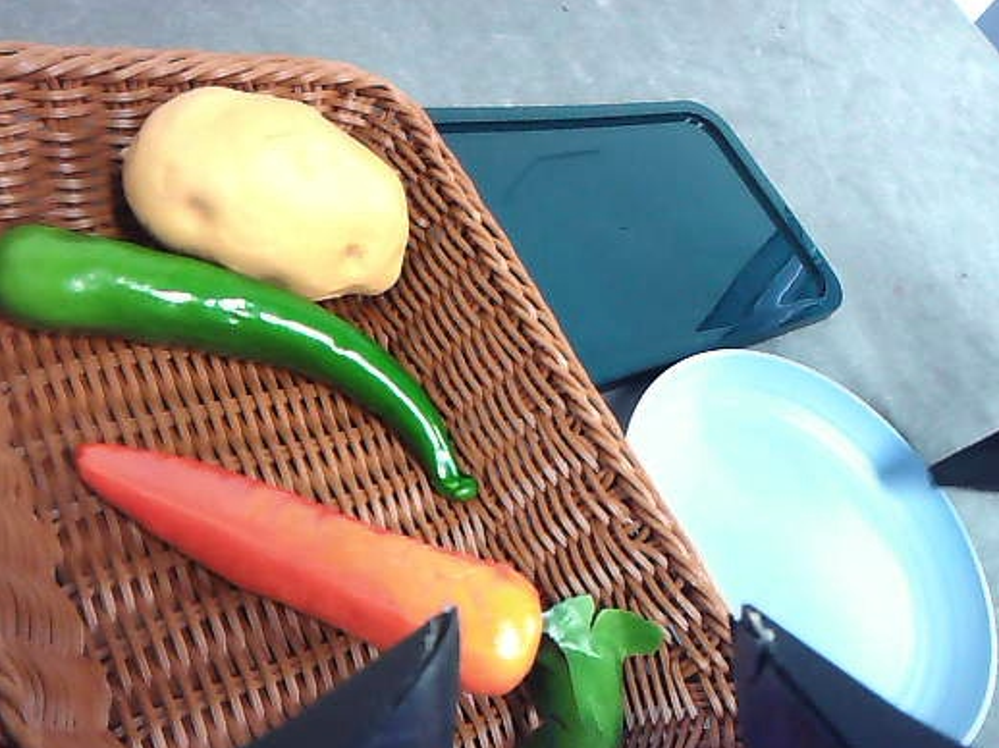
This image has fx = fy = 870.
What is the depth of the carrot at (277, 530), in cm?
24.5
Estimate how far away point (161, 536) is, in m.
0.251
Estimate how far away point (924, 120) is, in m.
0.737
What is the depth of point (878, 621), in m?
0.405
